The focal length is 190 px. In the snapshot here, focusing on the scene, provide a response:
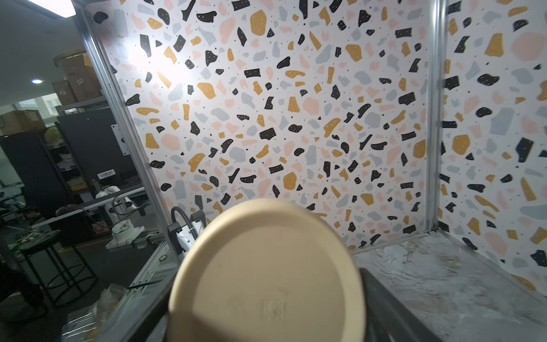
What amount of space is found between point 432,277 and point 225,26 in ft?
3.145

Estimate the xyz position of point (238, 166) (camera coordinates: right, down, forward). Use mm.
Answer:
(-112, -10, 699)

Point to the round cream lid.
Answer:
(266, 275)

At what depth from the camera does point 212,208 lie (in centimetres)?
73.1

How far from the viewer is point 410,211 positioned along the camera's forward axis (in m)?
0.783

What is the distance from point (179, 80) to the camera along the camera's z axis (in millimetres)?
612

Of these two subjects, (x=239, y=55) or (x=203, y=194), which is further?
(x=203, y=194)

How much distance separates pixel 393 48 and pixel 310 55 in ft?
0.889

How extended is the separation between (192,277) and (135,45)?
730 millimetres

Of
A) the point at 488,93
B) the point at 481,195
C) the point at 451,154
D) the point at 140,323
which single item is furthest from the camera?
the point at 451,154

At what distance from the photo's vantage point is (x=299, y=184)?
733 mm

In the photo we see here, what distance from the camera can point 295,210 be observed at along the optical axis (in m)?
0.089

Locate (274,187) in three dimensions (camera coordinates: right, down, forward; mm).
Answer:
(18, 64, 730)

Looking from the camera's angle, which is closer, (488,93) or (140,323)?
(140,323)

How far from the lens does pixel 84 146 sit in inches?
26.38

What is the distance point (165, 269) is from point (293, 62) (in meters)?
0.979

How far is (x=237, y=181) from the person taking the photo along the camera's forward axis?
71.3 centimetres

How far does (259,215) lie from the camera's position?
8.7cm
